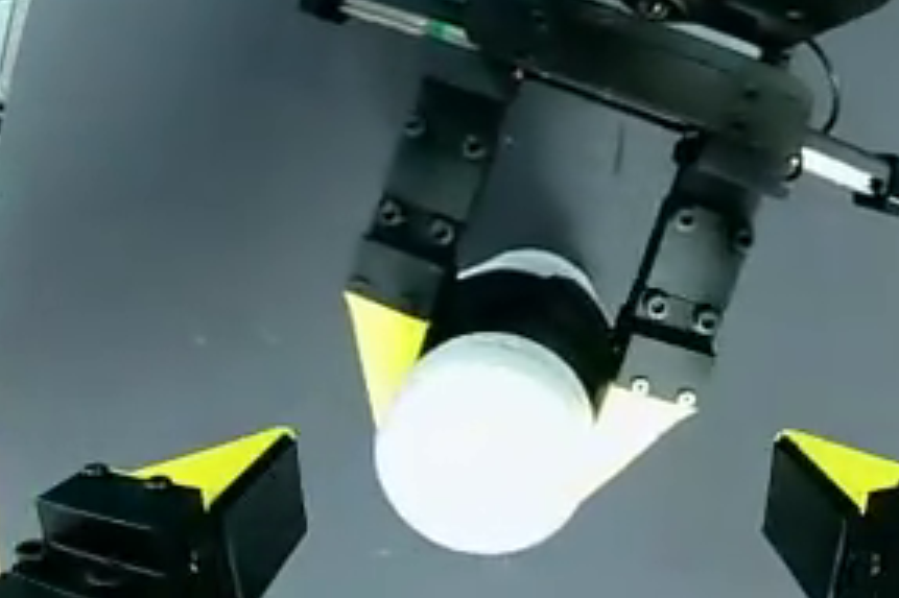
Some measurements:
**Question:** Not the length, the width: how wide is the white cap at (480, 449)?
**Answer:** ~39 millimetres.

